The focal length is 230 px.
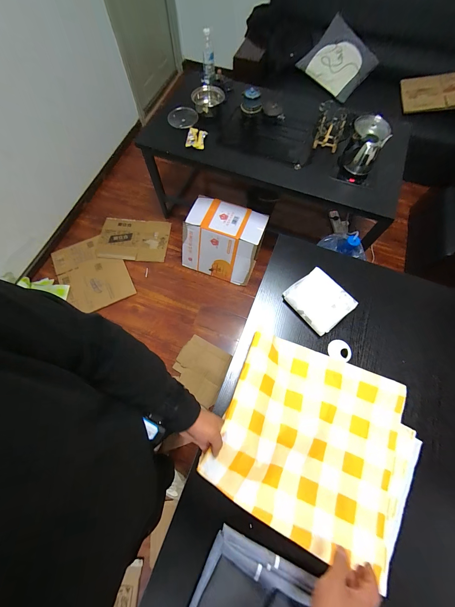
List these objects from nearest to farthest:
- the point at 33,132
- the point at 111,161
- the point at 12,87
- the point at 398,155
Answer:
the point at 12,87
the point at 33,132
the point at 398,155
the point at 111,161

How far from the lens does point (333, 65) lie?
1.392m

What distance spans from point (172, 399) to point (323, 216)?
149.6 cm

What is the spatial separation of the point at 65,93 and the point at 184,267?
84.7cm

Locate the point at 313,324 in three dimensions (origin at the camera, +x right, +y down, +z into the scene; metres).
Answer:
(0.218, 0.053, 0.594)

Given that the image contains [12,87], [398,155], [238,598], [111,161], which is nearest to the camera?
[238,598]

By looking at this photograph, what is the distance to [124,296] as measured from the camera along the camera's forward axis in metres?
1.404

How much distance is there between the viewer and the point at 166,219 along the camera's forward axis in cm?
152.2

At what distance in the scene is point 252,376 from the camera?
49.5 cm

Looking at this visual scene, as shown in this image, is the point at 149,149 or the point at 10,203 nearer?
the point at 149,149

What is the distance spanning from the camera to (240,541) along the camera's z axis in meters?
0.440

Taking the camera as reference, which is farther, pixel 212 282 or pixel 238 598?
pixel 212 282

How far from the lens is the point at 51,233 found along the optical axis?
1447mm

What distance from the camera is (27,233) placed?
141.3cm

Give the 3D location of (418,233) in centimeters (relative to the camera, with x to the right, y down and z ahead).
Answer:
(121.2, -44.5, 148.9)

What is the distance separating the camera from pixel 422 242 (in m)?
1.403

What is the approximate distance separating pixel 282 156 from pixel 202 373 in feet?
3.722

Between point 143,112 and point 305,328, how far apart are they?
77.26 inches

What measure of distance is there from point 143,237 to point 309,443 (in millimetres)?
1412

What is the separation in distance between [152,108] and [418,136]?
1771 mm

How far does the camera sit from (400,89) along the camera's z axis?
4.703 feet

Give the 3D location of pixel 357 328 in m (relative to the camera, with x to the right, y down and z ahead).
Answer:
(0.346, 0.066, 0.623)
